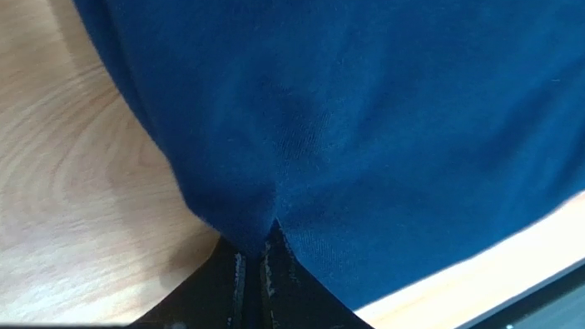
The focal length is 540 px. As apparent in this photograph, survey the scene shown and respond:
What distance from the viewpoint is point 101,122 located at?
0.126 metres

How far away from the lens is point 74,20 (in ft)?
0.360

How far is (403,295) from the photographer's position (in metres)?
0.240

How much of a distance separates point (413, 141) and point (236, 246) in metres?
0.074

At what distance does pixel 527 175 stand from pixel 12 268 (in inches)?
6.91

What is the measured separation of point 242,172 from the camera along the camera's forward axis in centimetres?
13.9

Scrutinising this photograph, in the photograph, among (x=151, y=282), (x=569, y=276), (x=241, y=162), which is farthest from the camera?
(x=569, y=276)

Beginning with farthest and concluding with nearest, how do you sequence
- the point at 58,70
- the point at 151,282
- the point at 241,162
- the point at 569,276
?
the point at 569,276
the point at 151,282
the point at 241,162
the point at 58,70

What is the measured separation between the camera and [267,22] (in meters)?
0.125

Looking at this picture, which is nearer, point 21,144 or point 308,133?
point 21,144

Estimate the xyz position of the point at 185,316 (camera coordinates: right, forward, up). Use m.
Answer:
(-0.016, 0.081, -0.023)

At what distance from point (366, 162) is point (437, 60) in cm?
3.5

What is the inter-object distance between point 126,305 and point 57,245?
0.113 ft

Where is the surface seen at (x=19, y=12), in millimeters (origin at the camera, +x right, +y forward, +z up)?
(-55, 103, 30)

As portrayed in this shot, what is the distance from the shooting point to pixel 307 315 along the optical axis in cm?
8.2

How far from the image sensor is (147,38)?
0.372 ft

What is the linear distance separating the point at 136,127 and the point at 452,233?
12.4 cm

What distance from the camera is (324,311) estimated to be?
8.5 cm

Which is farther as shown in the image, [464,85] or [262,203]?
[464,85]

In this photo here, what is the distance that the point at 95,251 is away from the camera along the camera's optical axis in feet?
0.479

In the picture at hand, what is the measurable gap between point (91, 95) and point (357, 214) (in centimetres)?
9.0

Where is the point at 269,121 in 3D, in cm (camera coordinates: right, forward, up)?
(-0.6, 13.8, 1.1)

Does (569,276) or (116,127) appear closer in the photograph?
(116,127)
